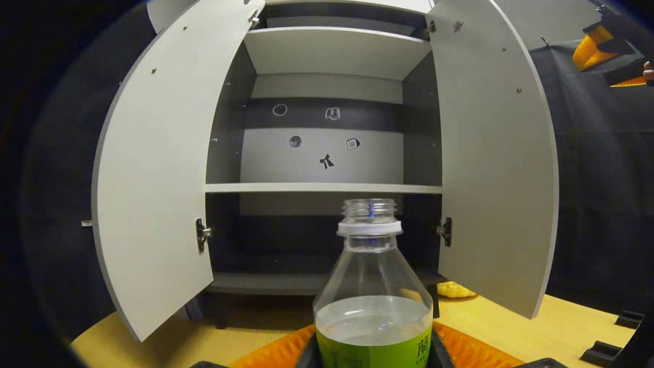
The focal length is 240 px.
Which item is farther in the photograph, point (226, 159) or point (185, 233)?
point (226, 159)

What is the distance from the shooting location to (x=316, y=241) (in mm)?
658

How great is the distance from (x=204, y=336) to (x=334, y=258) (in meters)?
0.397

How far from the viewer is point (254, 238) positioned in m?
0.649

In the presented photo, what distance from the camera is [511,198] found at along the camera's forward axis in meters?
0.247

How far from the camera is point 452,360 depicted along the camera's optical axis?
0.067 meters

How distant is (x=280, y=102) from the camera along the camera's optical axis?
28.10 inches

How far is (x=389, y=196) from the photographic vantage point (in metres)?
0.662

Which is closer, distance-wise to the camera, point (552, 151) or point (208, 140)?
point (552, 151)

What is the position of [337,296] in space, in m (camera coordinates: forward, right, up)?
(0.098, 0.003, -0.059)

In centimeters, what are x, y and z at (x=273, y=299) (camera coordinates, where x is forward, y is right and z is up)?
(55.6, -16.0, -34.4)

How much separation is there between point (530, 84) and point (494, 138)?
118 mm

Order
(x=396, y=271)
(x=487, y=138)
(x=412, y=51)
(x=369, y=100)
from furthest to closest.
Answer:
(x=369, y=100), (x=412, y=51), (x=487, y=138), (x=396, y=271)

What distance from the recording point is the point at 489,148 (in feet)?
0.978

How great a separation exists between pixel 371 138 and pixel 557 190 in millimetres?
583

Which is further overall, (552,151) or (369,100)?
(369,100)

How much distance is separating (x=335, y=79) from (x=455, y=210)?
24.27 inches

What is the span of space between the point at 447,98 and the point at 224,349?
727 millimetres

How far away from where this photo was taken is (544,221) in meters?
0.186

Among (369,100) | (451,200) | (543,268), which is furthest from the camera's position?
(369,100)

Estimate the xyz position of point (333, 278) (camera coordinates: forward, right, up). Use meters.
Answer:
(0.108, 0.002, -0.053)

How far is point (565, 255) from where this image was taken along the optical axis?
633 mm

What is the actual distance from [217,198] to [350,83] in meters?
0.577
